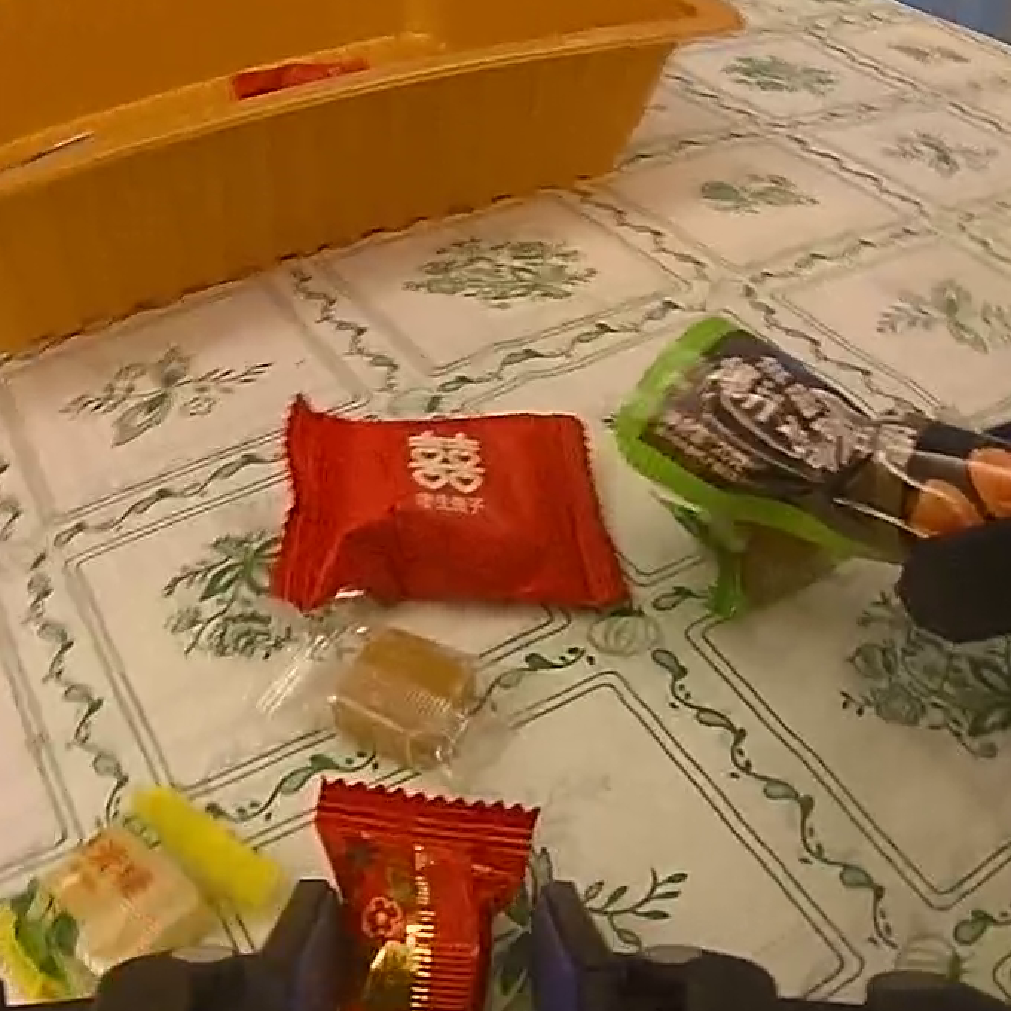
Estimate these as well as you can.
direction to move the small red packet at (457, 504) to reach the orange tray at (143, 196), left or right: left
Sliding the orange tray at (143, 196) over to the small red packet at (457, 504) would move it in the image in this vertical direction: down.
